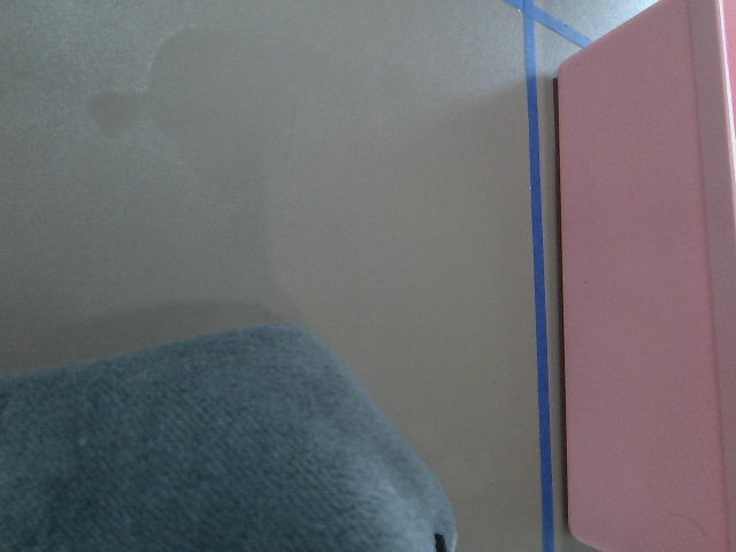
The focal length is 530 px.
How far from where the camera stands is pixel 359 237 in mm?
246

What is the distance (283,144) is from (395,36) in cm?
9.6

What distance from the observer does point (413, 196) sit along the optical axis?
10.60 inches

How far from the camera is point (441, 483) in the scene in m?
0.26

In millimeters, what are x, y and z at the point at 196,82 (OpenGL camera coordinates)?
(-68, 76, -209)

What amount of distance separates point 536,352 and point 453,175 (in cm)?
11.5

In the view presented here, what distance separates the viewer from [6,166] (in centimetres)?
16.9

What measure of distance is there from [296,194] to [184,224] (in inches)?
1.99

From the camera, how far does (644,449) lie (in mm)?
274

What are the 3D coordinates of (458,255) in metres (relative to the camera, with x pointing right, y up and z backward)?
(0.047, 0.010, -0.283)

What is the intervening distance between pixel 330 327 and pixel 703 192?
0.654 feet

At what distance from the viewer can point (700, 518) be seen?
24.6 cm

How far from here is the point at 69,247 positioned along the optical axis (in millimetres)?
177

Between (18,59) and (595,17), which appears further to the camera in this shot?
(595,17)

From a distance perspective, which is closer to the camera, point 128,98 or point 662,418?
point 128,98

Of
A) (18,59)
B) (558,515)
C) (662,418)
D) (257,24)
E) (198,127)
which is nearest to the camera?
(18,59)

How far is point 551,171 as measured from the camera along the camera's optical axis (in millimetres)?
342

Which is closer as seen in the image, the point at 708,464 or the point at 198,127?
the point at 198,127

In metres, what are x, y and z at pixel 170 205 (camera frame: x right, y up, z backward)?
(-0.074, 0.026, -0.198)

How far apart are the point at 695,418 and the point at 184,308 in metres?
0.24

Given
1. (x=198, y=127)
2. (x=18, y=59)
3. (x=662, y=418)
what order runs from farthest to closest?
(x=662, y=418) > (x=198, y=127) > (x=18, y=59)

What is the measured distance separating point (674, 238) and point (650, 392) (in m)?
0.08

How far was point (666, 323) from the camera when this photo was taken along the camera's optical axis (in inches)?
10.85
